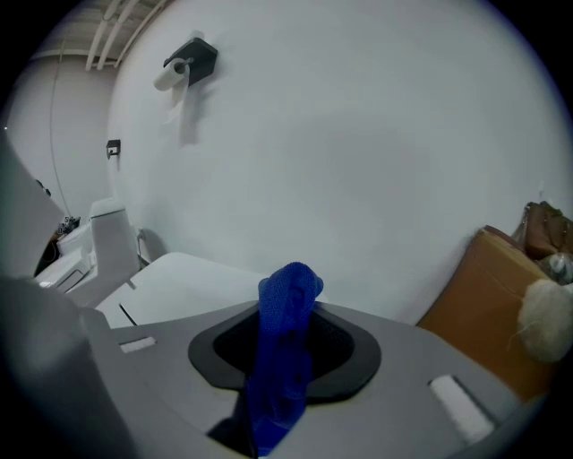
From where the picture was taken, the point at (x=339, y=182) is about 253 millimetres away.
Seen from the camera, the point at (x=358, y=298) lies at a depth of 335 millimetres.
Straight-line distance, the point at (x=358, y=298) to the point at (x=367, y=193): 288 millimetres.
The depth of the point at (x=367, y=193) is 242 millimetres.
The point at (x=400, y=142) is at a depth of 184 millimetres.
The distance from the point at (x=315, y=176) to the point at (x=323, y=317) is 256 millimetres.
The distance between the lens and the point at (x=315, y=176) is 263 millimetres.
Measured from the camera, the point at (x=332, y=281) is 340 millimetres away.
